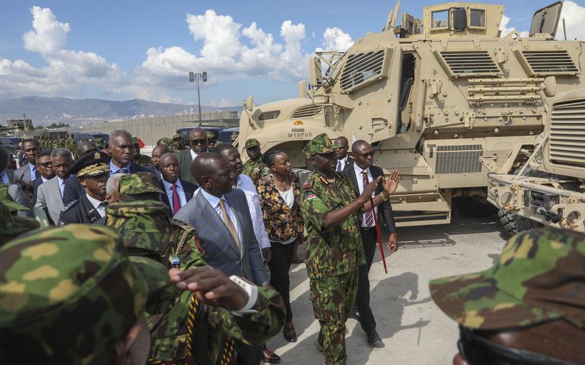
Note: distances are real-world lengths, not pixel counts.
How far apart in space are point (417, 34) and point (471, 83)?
195 centimetres

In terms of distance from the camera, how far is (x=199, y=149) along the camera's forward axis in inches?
218

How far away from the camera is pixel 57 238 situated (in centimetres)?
84

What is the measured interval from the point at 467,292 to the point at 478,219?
7.43 m

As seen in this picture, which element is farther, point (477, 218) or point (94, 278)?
point (477, 218)

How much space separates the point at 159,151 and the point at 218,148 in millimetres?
1309

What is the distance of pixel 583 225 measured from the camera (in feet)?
12.7

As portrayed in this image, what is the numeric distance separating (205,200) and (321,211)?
83cm

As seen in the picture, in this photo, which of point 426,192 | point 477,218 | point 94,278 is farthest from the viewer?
point 477,218

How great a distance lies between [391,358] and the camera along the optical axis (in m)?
3.47

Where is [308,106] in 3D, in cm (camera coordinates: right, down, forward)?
(31, -147, 811)

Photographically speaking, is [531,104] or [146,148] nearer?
[531,104]

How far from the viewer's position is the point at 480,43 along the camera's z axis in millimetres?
6621

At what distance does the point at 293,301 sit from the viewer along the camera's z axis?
15.3ft

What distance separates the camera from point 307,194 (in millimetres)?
2990

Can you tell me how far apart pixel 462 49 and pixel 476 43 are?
0.97ft

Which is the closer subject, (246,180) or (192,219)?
(192,219)

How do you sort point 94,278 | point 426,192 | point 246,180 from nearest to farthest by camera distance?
point 94,278 < point 246,180 < point 426,192

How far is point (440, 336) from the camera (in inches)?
146

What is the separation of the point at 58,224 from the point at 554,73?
23.5 ft

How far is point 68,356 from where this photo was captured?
78 cm

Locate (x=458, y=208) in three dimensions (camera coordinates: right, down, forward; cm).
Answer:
(327, 52, 812)

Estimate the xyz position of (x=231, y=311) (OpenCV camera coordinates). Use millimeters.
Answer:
(-186, 396, 1283)
